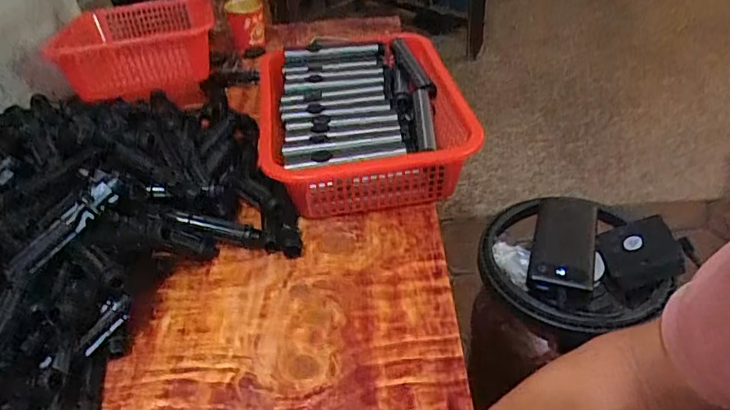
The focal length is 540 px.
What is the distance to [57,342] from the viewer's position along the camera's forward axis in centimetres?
48.5

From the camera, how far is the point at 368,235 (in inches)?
24.48

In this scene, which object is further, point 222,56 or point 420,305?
point 222,56

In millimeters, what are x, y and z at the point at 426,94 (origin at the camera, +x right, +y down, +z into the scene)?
(80, -143, 699)

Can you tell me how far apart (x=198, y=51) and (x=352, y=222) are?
1.339 feet

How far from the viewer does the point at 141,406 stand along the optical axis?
0.48 m

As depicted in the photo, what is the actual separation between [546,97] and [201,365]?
1.78m

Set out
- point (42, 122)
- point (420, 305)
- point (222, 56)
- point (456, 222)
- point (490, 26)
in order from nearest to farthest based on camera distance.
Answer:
point (420, 305) → point (42, 122) → point (222, 56) → point (456, 222) → point (490, 26)

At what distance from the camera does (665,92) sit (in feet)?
6.64

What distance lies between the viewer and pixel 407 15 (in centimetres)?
203.5

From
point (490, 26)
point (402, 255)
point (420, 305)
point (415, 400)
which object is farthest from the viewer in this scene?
point (490, 26)

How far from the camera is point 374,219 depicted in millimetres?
638

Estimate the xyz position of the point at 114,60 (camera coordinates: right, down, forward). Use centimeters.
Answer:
(-35.9, -20.8, 77.3)

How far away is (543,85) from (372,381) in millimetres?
1789

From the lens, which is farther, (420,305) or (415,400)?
(420,305)

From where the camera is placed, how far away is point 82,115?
2.303 ft

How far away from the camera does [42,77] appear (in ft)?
2.78

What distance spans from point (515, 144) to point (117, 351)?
1.55 m

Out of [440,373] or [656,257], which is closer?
[440,373]

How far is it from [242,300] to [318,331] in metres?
0.09

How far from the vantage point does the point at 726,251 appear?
33.4cm

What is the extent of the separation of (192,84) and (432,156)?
46.8 centimetres

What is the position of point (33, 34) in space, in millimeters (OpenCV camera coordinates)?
(-525, -269, 852)
